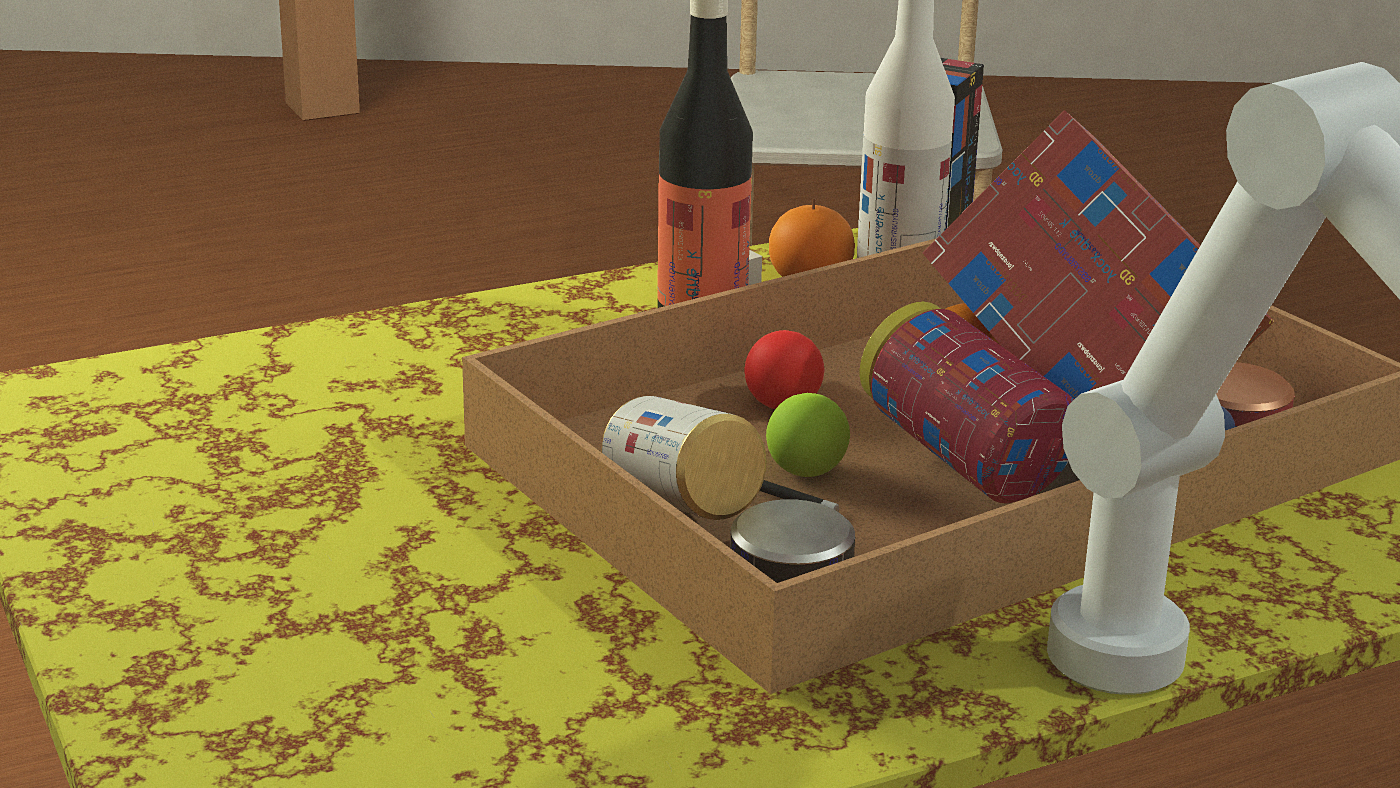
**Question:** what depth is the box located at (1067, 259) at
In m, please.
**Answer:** 1.53 m

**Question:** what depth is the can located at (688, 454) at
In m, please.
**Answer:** 1.45 m

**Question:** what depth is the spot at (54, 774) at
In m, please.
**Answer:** 2.62 m

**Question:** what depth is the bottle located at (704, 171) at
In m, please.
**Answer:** 1.71 m

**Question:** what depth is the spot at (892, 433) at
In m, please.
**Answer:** 1.66 m

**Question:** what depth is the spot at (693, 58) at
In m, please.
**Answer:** 1.69 m

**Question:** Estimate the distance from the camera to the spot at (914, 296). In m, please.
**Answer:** 1.84 m

